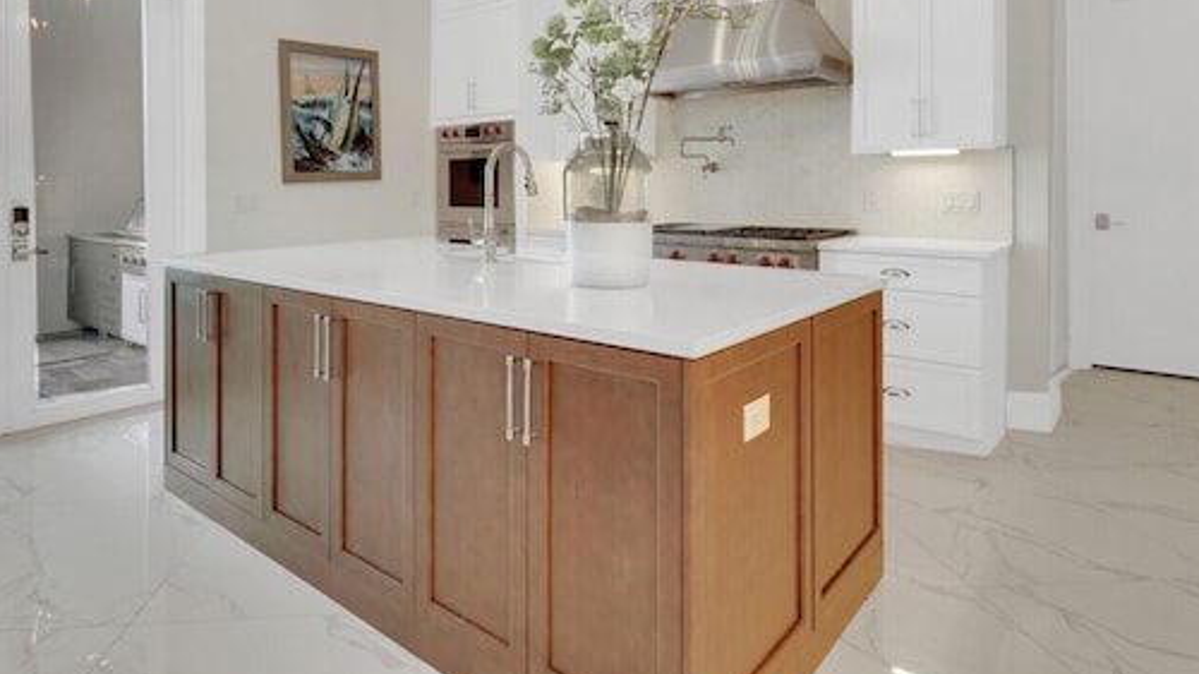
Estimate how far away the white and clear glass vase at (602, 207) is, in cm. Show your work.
Endpoints: (607, 125), (613, 289)
Real size ≈ 39.9 cm
Apparent size = √((613 - 607)² + (289 - 125)²) = 164 px
Focal length ≈ 780 px
Distance from the camera = focal length · real size / apparent size = 780 · 39.9 / 164 = 189.8 cm
